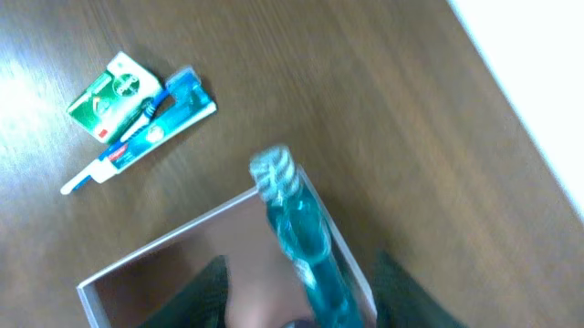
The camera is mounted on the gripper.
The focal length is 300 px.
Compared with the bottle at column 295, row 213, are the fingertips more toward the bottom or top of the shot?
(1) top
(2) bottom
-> (2)
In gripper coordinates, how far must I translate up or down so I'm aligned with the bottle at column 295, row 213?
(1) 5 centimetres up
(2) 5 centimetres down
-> (2)
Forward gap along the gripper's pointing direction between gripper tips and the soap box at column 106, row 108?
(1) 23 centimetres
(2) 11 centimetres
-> (1)
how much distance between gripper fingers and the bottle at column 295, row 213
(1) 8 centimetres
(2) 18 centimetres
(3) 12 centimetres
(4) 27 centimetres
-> (3)
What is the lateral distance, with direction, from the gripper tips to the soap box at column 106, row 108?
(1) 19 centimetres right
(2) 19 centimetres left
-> (2)
